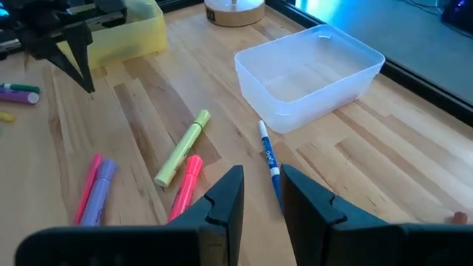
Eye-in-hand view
Want to know: the blue-and-white pen seen at x=270, y=162 or the yellow bin seen at x=126, y=33, nearer the gripper tips?
The blue-and-white pen.
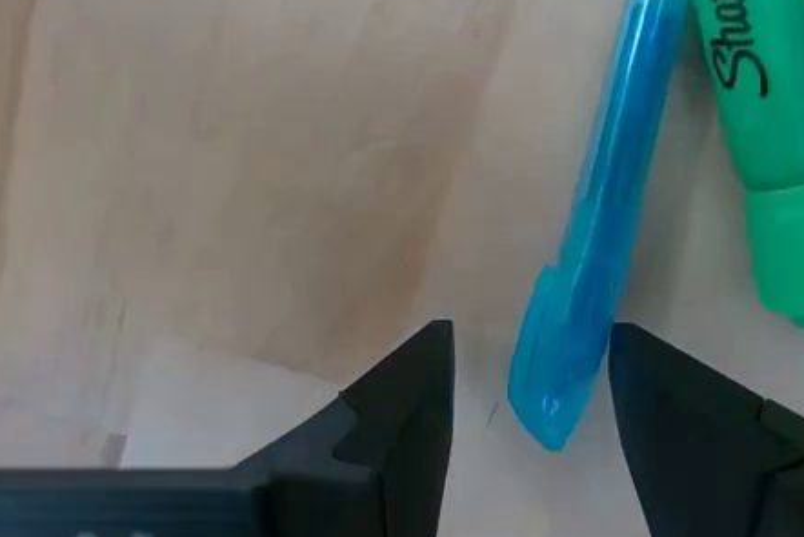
Want to know: the green marker seen at x=772, y=119 or the blue marker seen at x=590, y=290, nearer the gripper tips?
The blue marker.
